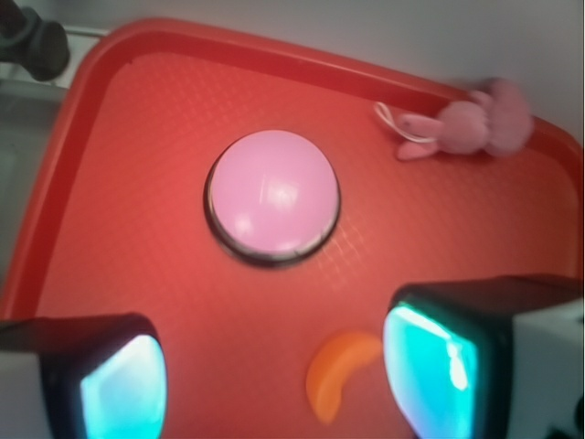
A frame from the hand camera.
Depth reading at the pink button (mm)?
The camera is 167 millimetres from the pink button.
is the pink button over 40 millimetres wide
Yes
